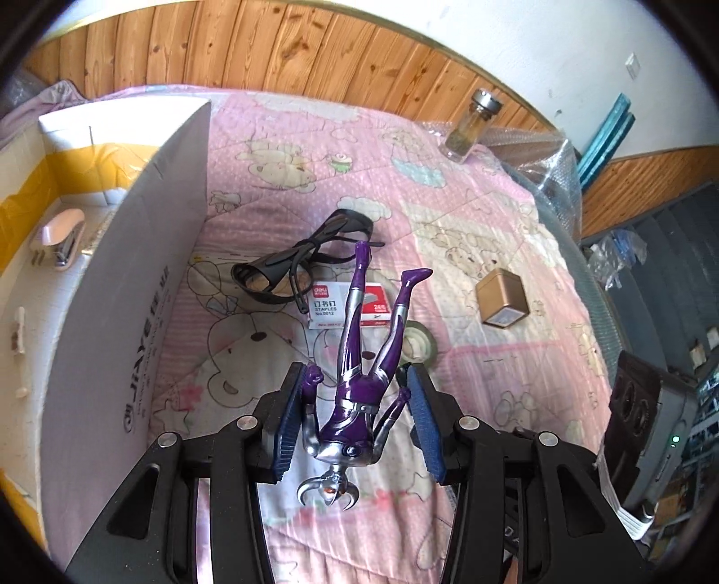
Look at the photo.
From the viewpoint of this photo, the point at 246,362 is 18 centimetres away.
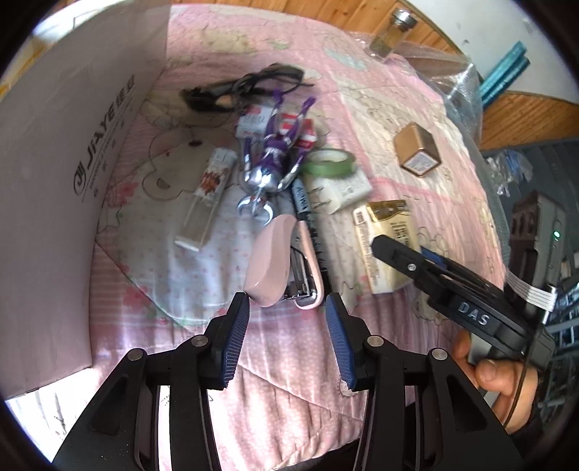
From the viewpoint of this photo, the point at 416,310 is 18 centimetres away.
